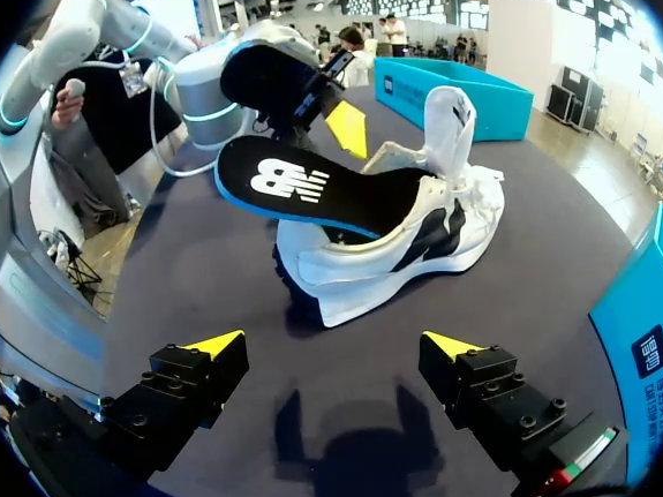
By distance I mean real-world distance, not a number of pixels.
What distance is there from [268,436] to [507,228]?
369mm

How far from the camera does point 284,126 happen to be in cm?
22.1

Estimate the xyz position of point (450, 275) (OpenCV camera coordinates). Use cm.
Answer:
(12.9, 2.9, 24.0)

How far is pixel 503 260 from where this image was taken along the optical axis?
0.790 ft

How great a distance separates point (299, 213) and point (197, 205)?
34.6cm

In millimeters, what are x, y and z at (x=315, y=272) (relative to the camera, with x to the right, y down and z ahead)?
(-12, 18, 176)

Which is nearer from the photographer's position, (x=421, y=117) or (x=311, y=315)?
(x=311, y=315)

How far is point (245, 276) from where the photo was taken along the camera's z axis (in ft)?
0.890

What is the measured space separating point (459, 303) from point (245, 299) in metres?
0.227

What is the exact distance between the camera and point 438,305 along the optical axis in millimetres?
221

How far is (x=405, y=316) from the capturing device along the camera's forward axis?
0.717 ft

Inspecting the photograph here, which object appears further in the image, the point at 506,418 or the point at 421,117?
the point at 421,117

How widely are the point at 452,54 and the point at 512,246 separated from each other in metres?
7.166

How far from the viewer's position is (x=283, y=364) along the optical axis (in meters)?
0.201

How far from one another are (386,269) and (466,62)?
7.328 metres

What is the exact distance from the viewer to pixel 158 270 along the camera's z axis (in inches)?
11.56

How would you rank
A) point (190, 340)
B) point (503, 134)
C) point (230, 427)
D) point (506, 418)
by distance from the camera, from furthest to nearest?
point (503, 134)
point (190, 340)
point (230, 427)
point (506, 418)

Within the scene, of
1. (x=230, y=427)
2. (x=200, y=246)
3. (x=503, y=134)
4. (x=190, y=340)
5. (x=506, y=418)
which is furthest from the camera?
(x=503, y=134)

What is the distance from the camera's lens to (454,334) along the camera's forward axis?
0.649ft

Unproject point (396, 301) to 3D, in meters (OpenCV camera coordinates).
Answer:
(0.064, 0.053, 0.230)

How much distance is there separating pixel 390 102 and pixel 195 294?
0.643m

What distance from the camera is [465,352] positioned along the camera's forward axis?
3.03 inches
